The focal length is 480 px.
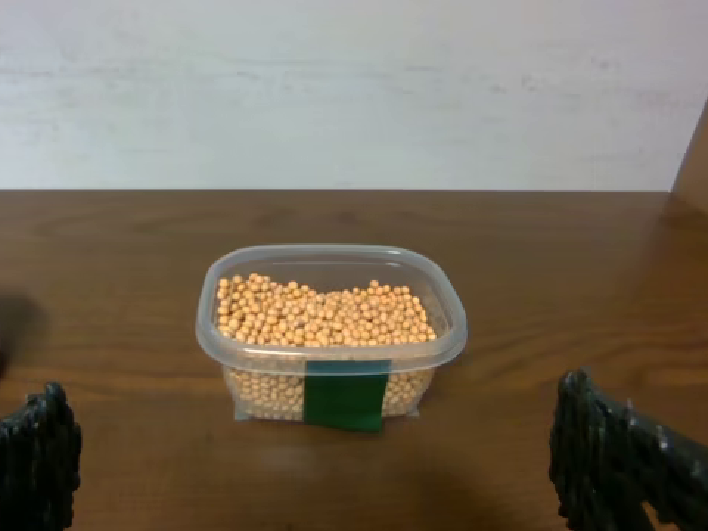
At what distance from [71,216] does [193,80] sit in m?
0.21

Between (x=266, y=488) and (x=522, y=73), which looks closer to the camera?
(x=266, y=488)

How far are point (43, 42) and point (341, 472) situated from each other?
1.731ft

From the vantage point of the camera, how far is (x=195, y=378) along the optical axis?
321 millimetres

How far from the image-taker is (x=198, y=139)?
1.849ft

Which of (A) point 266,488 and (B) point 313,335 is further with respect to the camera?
(B) point 313,335

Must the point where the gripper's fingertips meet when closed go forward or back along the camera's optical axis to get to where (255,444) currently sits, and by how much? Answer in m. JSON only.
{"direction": "forward", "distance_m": 0.188}

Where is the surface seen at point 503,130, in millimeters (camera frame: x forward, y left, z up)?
(633, -189, 173)

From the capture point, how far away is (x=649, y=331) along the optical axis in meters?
0.42

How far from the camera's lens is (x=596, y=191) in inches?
27.71

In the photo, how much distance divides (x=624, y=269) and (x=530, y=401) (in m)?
0.25

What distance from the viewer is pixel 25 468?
75mm

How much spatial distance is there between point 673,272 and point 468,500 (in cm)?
37.9

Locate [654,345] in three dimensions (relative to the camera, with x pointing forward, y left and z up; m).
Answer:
(0.406, -0.237, -0.064)

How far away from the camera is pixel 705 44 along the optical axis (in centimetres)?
62.3

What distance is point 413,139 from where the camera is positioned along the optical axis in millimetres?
616

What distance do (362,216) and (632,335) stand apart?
29.0 centimetres

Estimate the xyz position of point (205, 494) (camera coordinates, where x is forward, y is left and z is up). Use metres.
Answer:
(0.252, 0.081, -0.125)

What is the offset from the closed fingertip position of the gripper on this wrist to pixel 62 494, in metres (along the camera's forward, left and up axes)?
(-0.009, 0.045, -0.010)

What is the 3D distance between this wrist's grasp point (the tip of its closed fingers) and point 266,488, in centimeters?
19.1

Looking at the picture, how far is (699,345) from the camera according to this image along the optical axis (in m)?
0.41

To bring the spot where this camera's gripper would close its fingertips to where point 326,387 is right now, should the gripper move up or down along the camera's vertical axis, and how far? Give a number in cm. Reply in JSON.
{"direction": "down", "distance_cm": 3.3}

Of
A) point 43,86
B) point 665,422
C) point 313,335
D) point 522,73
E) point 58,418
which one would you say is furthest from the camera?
point 522,73

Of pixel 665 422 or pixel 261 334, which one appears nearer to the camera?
pixel 261 334

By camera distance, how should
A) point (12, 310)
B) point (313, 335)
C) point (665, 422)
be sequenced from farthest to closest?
point (12, 310) → point (665, 422) → point (313, 335)

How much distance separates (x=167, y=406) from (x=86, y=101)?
1.314 ft

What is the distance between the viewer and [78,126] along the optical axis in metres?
0.53
